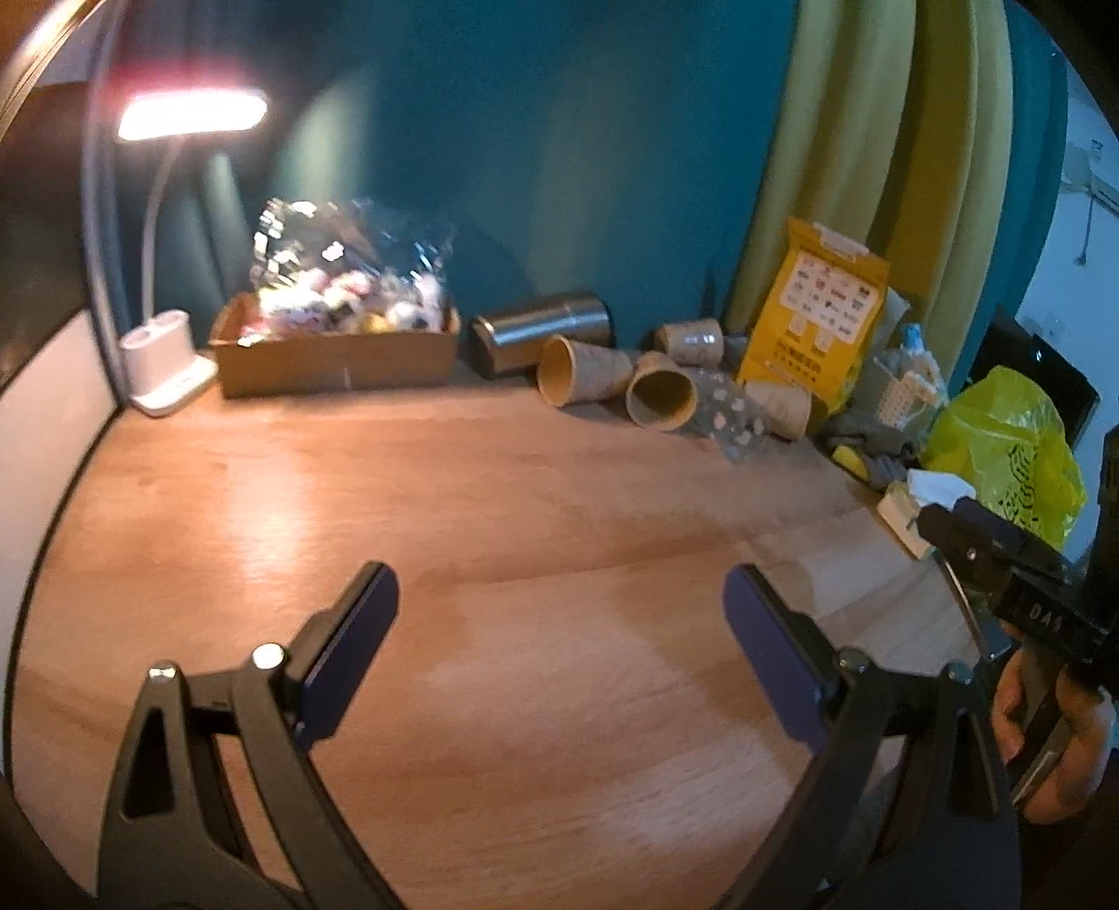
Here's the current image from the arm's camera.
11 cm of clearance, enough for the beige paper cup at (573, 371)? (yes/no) yes
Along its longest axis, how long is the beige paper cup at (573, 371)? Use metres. Somewhere around 0.099 m.
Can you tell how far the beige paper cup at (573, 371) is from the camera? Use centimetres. The beige paper cup at (573, 371) sits about 41.5 cm away.
